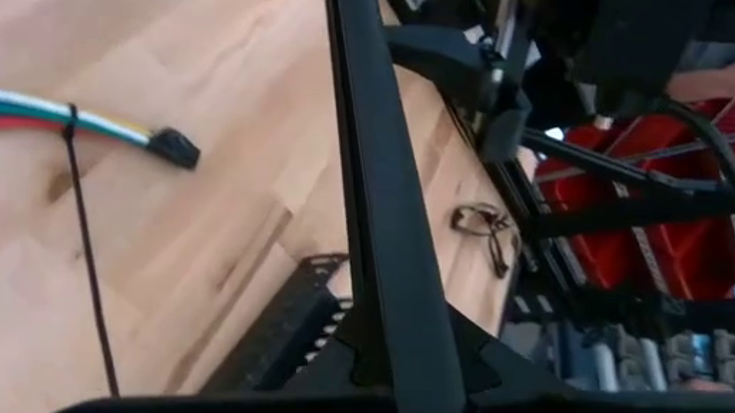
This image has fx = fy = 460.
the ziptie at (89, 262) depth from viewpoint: 26.6 cm.
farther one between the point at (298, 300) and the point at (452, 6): The point at (452, 6).
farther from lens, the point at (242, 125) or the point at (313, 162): The point at (313, 162).
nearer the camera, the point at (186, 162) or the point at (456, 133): The point at (186, 162).
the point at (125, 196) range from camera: 28.8 cm.
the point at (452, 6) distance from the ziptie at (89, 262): 51.1 cm.
